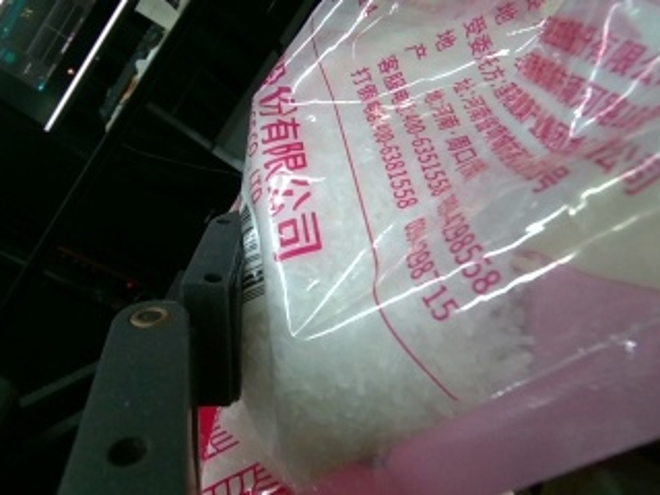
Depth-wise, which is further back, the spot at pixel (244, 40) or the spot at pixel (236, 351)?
The more distant is the spot at pixel (244, 40).
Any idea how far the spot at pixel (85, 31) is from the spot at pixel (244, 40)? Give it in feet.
1.8 feet
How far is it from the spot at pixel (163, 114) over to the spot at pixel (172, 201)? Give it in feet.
That's roughly 1.0 feet.
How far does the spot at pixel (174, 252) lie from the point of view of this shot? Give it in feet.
It's 5.3 feet away.
